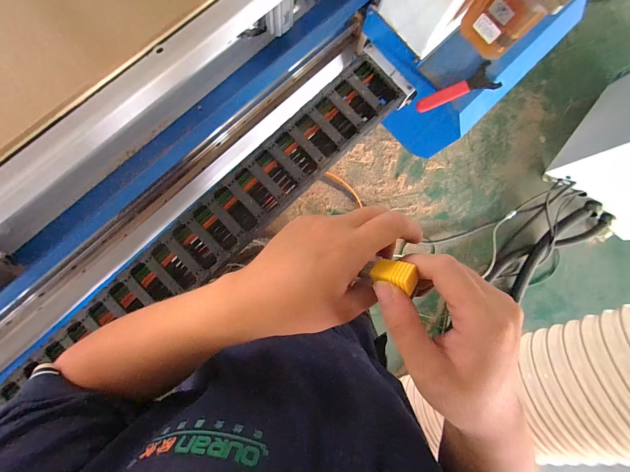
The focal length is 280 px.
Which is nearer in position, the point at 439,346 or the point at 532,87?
the point at 439,346

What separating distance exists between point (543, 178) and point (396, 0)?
1264mm

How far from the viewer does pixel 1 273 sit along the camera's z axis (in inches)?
20.74

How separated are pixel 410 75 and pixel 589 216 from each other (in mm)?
1205

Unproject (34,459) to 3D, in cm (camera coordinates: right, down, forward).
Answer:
(-18.3, 14.6, 18.1)

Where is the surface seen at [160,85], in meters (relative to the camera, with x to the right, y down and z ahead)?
(-0.247, -0.241, 0.445)

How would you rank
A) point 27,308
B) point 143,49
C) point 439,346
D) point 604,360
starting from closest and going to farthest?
point 439,346 < point 604,360 < point 143,49 < point 27,308

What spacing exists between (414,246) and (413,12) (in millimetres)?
977

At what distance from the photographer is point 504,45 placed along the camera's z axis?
1.688ft

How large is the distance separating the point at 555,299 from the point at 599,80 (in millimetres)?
1110

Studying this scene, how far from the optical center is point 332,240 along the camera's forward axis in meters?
0.188

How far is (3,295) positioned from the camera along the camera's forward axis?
502mm

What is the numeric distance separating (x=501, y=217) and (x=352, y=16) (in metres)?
1.139

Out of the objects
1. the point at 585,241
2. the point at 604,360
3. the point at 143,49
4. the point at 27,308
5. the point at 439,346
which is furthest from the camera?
the point at 585,241

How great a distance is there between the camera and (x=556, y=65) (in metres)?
1.388

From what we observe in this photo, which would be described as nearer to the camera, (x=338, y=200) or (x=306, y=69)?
(x=306, y=69)

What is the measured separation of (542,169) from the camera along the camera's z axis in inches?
55.38

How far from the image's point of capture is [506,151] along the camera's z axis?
1.402 metres

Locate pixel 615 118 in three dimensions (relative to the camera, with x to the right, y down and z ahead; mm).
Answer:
(1275, -499, 1181)

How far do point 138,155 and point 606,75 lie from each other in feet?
6.817

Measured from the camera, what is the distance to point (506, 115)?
143.1cm

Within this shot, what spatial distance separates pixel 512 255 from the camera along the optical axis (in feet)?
4.398
